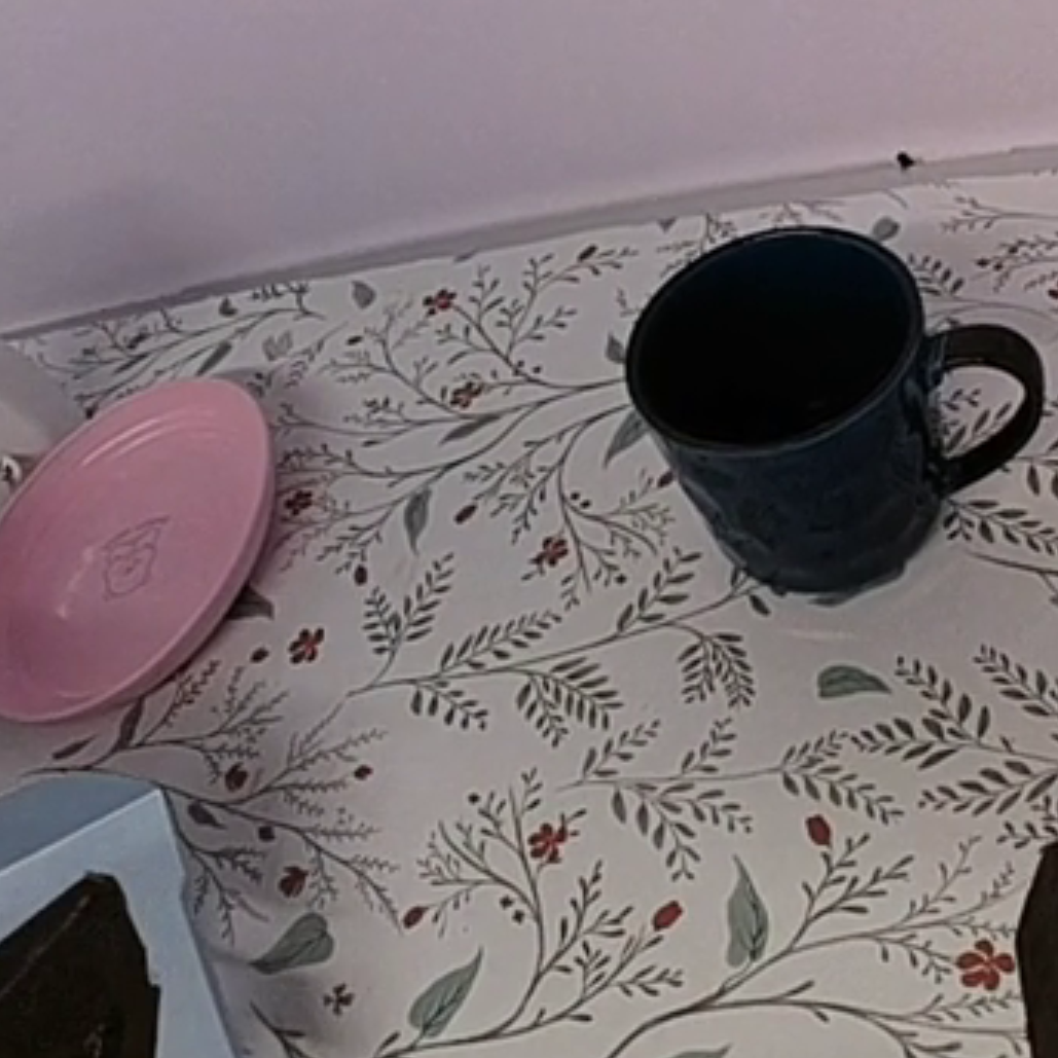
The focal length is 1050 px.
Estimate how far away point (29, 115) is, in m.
0.59
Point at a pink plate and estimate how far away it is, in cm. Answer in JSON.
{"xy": [121, 553], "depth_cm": 48.3}
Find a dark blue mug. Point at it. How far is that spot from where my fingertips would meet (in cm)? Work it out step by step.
Where the fingertips would meet: at (588, 939), depth ≈ 9.3 cm
Dark blue mug: at (788, 362), depth ≈ 34.0 cm
Ahead = object depth − fingertip depth = 34.0 − 9.3 = 24.7 cm
Right of the fingertips ≈ 6.8 cm
Down from the fingertips ≈ -6.5 cm
Total distance = √(ahead² + right² + down²) = √(24.7² + 6.8² + (-6.5)²) = 26.4 cm
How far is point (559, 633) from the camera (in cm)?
36.2
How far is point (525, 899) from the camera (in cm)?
29.8
